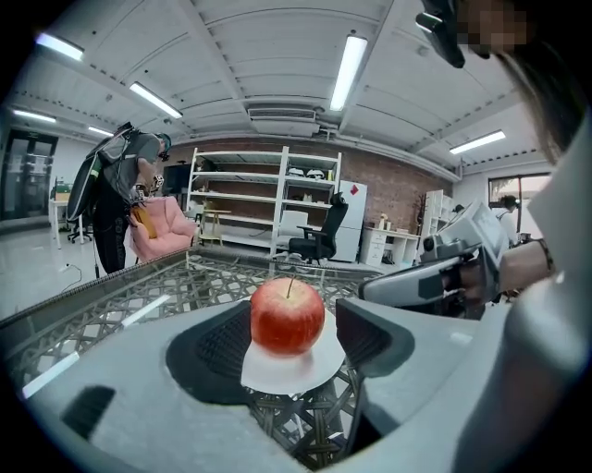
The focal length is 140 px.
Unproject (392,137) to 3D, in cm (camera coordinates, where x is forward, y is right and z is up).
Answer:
(255.0, 229.2, 229.3)

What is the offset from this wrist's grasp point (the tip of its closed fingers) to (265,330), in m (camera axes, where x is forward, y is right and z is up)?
(0.000, -0.035, -0.034)

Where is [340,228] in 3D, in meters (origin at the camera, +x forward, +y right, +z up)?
(2.586, 0.848, 0.089)

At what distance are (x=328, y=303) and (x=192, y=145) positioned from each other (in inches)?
195.58

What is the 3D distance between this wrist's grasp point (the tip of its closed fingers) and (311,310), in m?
0.020

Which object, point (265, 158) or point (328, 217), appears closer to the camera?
point (328, 217)

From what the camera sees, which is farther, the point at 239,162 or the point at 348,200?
the point at 239,162

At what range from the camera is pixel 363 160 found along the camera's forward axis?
2.974 m

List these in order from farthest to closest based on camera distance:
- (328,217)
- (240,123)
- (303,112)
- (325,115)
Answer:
(240,123) → (325,115) → (303,112) → (328,217)

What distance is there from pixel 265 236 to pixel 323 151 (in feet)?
7.993

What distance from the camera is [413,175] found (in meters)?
2.940

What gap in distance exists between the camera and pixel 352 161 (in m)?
2.993

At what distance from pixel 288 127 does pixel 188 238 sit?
283.6 cm

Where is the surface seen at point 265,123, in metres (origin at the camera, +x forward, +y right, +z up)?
(2.461, -0.652, 2.314)

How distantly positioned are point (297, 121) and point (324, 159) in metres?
1.005

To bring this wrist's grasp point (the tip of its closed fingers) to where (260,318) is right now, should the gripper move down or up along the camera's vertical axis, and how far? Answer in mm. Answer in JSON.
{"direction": "down", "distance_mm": 24}

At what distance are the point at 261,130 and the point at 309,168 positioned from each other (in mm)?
1458

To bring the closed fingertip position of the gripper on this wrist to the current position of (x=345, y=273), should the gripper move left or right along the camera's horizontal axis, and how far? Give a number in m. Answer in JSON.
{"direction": "right", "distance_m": 0.135}

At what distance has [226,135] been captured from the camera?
2.934 m

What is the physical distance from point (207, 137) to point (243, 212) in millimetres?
2406

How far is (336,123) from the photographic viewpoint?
2.552 meters

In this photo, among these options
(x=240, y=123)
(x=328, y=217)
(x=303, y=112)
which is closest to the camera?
(x=328, y=217)

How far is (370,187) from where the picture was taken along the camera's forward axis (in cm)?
305.2

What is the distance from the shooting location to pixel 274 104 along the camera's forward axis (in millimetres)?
2098

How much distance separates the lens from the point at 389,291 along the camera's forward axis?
114mm

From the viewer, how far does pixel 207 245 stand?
256.0 cm
